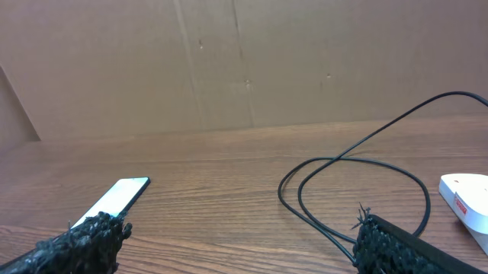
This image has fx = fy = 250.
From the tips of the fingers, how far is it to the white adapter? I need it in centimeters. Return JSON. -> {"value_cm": 33.1}
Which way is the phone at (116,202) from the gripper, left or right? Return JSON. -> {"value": "left"}
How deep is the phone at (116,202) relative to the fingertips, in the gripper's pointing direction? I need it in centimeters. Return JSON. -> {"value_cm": 28.0}
